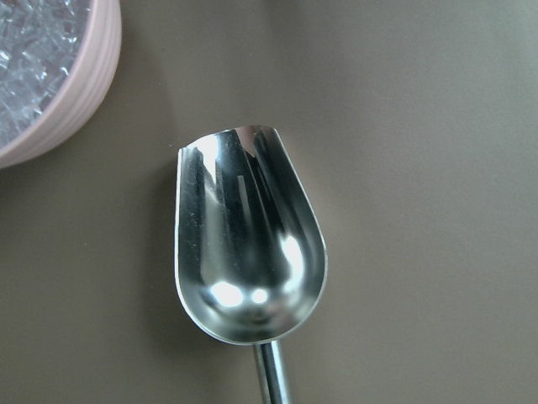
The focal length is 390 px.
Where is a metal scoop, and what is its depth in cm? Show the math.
Position in the image: (250, 257)
Edge pixels: (176, 264), (325, 264)
Apparent size = 325 - 176 = 149 px
True size: about 9.7 cm
Distance = focal length * true size / apparent size = 390 * 9.7 / 149 = 25.4 cm
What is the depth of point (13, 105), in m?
0.254
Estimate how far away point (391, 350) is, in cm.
27.6
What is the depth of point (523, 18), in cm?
26.8
